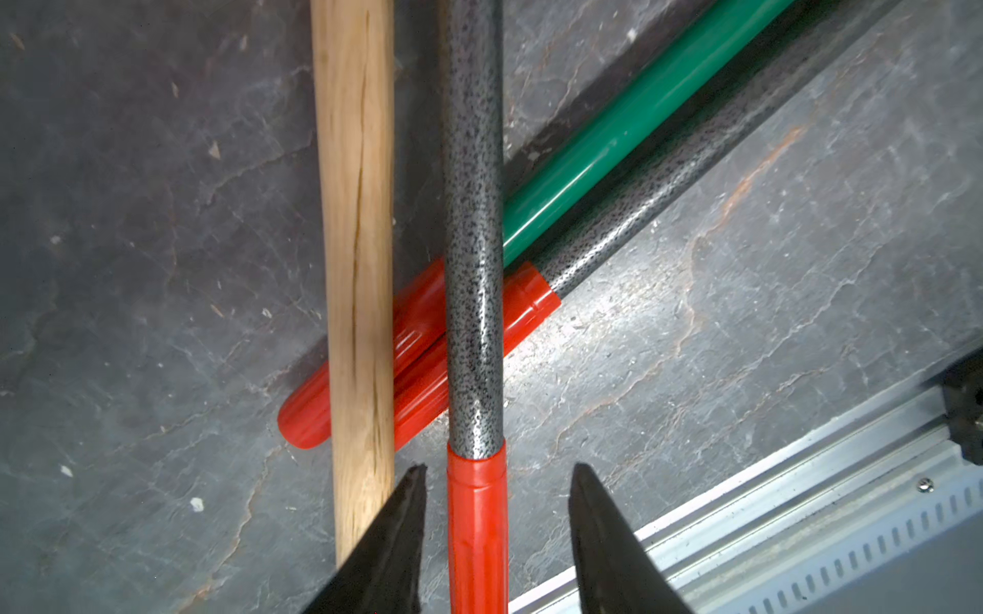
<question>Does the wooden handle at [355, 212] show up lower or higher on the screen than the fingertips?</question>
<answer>The wooden handle at [355, 212] is higher in the photo.</answer>
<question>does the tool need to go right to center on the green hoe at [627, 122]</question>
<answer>yep</answer>
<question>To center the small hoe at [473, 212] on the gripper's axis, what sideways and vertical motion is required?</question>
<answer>Aligning the claw with the small hoe at [473, 212] in the tool frame takes 0.3 in to the left and 2.4 in up.</answer>
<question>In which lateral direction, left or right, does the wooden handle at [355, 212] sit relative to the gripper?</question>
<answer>Left, no doubt.</answer>
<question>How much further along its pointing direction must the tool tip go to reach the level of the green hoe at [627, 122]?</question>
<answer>Estimated 3.6 in.</answer>
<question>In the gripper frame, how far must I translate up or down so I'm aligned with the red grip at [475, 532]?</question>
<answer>The gripper's vertical error to the red grip at [475, 532], expressed in its own frame, is 2.0 in down.</answer>
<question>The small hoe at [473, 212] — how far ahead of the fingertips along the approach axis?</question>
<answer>I'd say 2.2 in.</answer>
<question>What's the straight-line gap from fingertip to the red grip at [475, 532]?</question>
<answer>The red grip at [475, 532] is 2.1 in away.</answer>
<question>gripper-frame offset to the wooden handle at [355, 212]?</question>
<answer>It's 1.9 in to the left, 2.4 in up and 2.2 in forward.</answer>
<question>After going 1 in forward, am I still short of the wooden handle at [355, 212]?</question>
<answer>yep</answer>
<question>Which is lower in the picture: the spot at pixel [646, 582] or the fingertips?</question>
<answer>The spot at pixel [646, 582] is lower in the picture.</answer>
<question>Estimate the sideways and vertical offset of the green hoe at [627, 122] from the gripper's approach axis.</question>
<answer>The alignment correction needed for the green hoe at [627, 122] in gripper coordinates is 2.1 in to the right and 3.4 in up.</answer>
